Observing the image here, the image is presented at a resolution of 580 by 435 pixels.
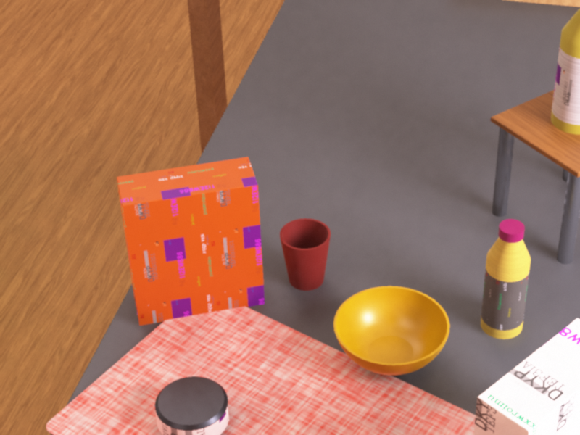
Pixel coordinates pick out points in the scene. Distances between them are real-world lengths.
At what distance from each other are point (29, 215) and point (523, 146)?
143.4cm

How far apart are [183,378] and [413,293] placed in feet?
1.02

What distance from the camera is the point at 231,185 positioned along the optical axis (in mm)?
1439

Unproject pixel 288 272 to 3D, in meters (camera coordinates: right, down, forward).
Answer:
(-0.001, 0.074, 1.572)

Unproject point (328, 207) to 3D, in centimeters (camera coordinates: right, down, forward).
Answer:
(5.6, -1.4, 172.0)

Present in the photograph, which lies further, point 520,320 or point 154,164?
point 154,164

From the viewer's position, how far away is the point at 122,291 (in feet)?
8.62

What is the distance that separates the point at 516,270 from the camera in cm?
142.5

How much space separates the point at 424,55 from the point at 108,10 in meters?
1.85

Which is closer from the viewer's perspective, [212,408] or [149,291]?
[212,408]

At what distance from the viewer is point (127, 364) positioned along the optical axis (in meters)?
1.47

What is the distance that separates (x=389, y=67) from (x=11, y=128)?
4.792 feet

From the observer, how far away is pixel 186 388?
1.39 metres

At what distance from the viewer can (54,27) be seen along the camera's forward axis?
360.7cm

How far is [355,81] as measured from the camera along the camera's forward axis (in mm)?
1994

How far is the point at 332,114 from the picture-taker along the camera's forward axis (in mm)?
1917

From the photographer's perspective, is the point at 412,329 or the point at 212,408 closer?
the point at 212,408

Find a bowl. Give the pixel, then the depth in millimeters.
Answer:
[391, 329], 1501 millimeters

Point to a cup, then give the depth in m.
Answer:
(305,252), 1.525 m
